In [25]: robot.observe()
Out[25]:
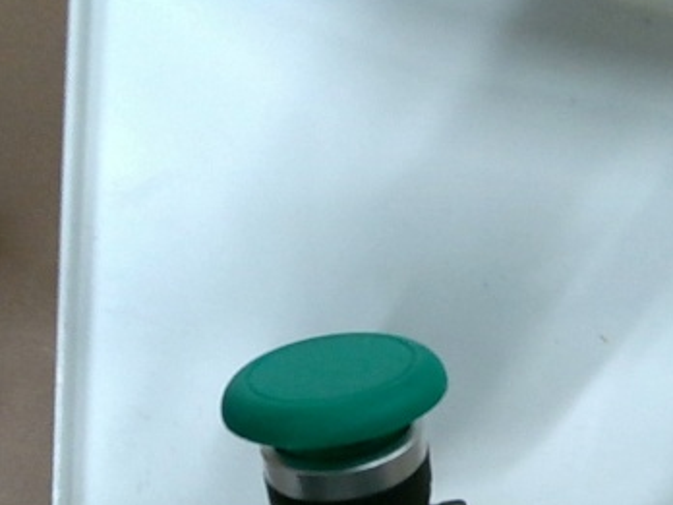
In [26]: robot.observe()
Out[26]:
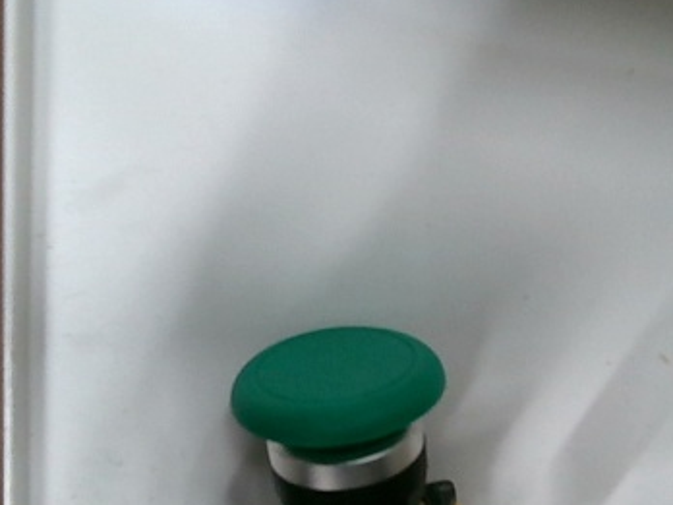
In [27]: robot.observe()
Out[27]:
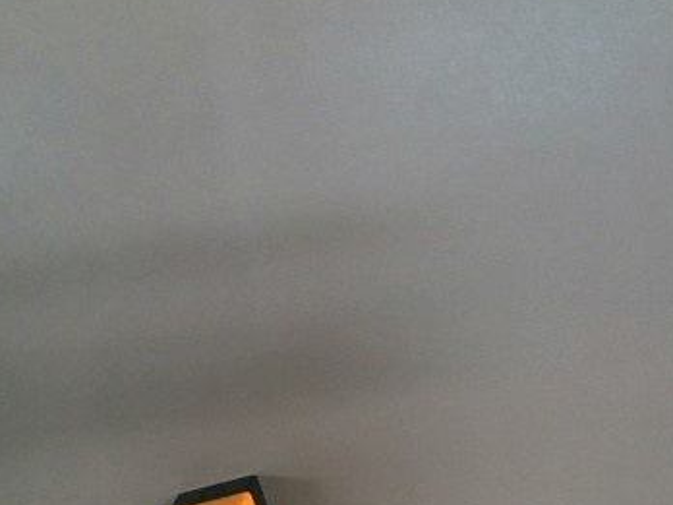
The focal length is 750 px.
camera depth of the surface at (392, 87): 563 millimetres
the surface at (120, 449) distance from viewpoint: 630 millimetres
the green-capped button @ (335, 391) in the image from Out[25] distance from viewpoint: 126 millimetres
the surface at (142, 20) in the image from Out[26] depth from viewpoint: 151 millimetres
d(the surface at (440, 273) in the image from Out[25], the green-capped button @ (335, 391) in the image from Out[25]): 72 millimetres
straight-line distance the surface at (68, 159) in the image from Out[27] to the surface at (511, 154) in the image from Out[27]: 333 millimetres
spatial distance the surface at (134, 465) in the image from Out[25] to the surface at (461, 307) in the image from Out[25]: 95 millimetres
